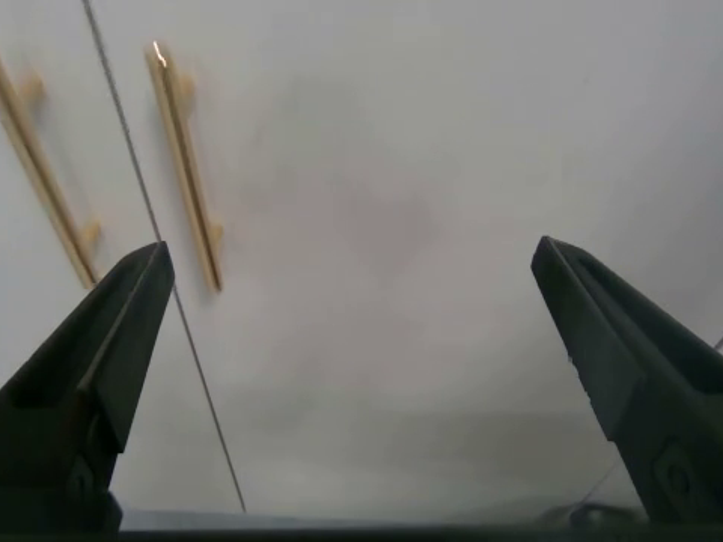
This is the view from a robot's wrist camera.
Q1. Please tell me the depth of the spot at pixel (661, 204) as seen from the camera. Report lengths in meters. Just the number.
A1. 0.283

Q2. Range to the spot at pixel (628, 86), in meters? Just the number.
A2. 0.234

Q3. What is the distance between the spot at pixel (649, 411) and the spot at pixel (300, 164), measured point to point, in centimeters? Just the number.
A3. 20.2

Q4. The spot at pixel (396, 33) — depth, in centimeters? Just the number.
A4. 21.1

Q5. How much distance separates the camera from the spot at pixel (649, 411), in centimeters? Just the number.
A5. 8.7

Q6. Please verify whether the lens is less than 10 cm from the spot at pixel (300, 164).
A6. no

